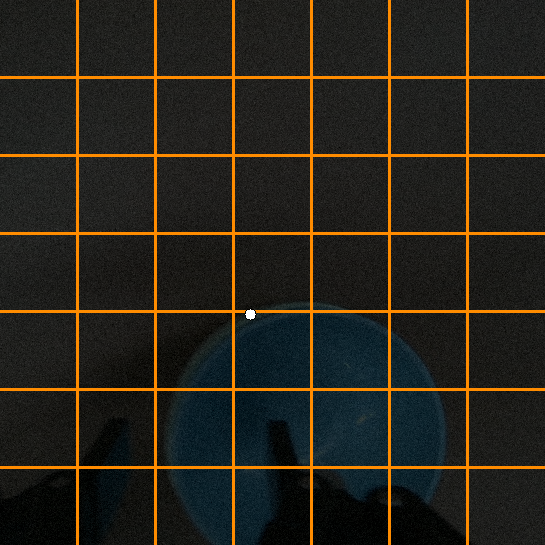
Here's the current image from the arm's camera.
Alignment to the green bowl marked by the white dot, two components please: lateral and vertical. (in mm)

24 mm to the right, then 36 mm up

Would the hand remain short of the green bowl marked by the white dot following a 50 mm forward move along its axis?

yes

